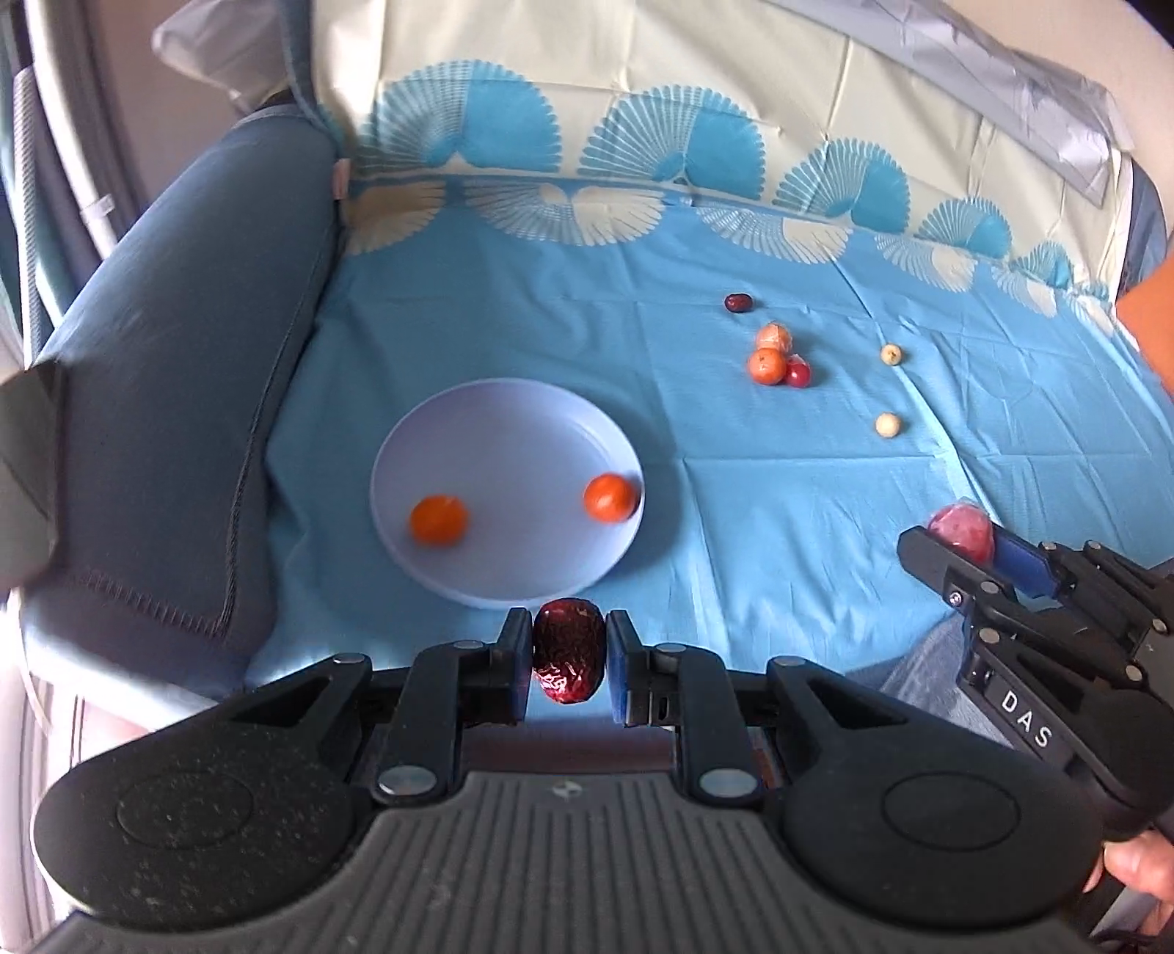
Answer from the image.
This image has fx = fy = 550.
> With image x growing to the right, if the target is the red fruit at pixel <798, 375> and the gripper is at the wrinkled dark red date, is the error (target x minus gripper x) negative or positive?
positive
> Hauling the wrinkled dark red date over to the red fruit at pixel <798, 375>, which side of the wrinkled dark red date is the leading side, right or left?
right
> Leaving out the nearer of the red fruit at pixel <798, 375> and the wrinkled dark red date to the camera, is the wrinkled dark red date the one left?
no
